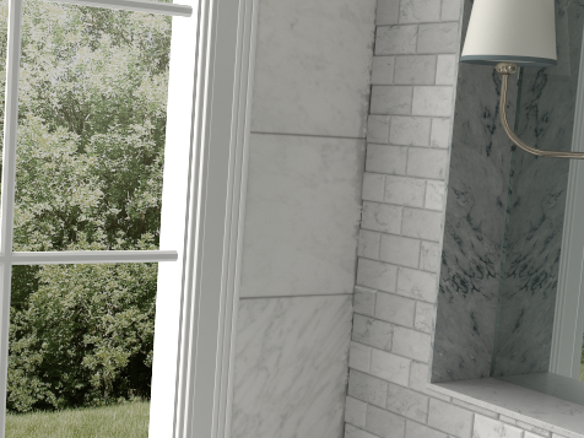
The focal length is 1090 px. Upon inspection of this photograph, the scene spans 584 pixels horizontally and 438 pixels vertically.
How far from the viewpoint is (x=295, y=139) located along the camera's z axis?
2.45 m

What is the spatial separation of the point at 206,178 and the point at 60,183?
5.48 metres

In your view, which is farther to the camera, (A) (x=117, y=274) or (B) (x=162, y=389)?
(A) (x=117, y=274)

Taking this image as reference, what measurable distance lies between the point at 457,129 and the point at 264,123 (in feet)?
1.35

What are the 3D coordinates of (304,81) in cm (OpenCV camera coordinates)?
(3, -31, 245)

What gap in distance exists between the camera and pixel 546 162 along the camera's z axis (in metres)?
2.38

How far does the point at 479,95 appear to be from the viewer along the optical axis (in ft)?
7.78

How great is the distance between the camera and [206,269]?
7.69 ft

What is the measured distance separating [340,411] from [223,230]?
0.57 meters

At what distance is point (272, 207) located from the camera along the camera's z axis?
2431 mm

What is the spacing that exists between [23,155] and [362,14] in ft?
17.4

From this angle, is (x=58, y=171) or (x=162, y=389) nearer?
(x=162, y=389)

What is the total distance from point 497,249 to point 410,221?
20 centimetres

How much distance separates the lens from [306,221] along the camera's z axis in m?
2.49

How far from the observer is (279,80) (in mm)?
2403

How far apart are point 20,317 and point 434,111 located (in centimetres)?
568

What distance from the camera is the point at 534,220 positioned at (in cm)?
240

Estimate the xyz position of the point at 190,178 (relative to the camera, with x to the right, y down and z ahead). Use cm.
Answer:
(-22, -9, 230)

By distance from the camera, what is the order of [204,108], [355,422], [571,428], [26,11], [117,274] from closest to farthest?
1. [571,428]
2. [204,108]
3. [355,422]
4. [26,11]
5. [117,274]

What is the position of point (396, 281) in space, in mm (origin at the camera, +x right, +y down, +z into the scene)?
(235, 142, 2483)

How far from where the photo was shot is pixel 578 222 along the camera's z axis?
2308 millimetres

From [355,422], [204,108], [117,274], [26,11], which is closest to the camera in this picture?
[204,108]
